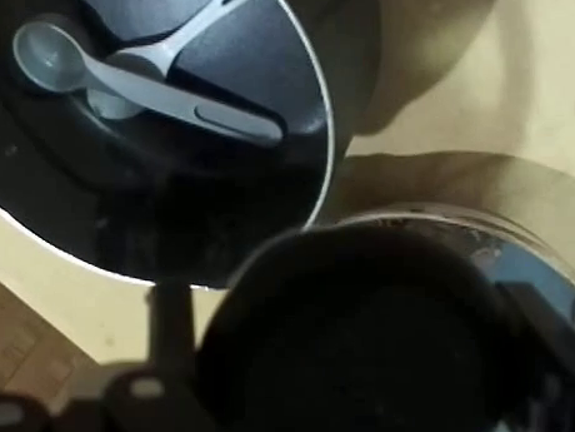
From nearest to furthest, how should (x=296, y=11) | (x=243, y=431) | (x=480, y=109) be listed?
1. (x=243, y=431)
2. (x=296, y=11)
3. (x=480, y=109)

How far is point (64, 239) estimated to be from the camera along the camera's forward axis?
1.512ft

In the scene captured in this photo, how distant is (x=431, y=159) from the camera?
46.6 centimetres

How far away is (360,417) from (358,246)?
28 mm

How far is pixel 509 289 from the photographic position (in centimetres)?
16.4

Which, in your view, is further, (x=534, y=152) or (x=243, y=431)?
(x=534, y=152)

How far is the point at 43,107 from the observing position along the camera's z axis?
19.34 inches

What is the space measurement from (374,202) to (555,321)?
335 mm

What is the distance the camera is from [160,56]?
469 millimetres

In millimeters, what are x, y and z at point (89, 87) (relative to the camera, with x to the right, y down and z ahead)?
(-107, -69, 486)

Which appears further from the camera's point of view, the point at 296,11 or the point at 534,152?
the point at 534,152

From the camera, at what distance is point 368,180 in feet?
1.58

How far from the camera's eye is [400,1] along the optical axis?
1.374 ft

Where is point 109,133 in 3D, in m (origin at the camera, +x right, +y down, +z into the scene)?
(-0.099, -0.046, 0.502)

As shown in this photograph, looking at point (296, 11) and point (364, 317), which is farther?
point (296, 11)

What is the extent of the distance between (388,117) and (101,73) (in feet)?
0.49

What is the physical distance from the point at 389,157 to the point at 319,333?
333mm

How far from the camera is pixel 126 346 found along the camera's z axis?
0.65 metres

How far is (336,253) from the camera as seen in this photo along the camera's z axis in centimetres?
14.8

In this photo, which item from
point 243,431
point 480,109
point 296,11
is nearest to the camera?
point 243,431

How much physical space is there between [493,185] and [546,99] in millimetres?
55

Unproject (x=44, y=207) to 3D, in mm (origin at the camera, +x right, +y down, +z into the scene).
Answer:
(-127, -5, 467)

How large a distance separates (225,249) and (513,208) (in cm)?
14.3
